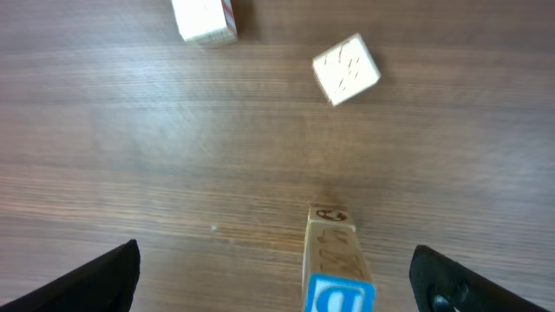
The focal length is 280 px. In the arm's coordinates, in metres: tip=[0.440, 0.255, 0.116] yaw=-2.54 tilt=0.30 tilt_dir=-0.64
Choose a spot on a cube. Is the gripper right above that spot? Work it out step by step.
Cube: pixel (345, 69)
Going straight down, the gripper lands at: (292, 177)
Error right in the picture ≈ 0.033 m
Error up in the picture ≈ 0.075 m
Picture right, in the arm's axes = (cos(yaw), sin(yaw)) = (cos(-2.54), sin(-2.54)) = (-0.824, -0.566)
Picture up, in the arm's axes = (-sin(yaw), cos(yaw)) = (0.566, -0.824)
Move = error right × picture right + error up × picture up = 0.033 × (-0.824, -0.566) + 0.075 × (0.566, -0.824) = (0.015, -0.080) m
Goal = tip + move = (0.440, 0.255) + (0.015, -0.080) = (0.455, 0.175) m
Length of the move = √(0.015² + (-0.080)²) = 0.081 m
Lined up (within 0.02 m)? 0.081 ≥ 0.02, so no
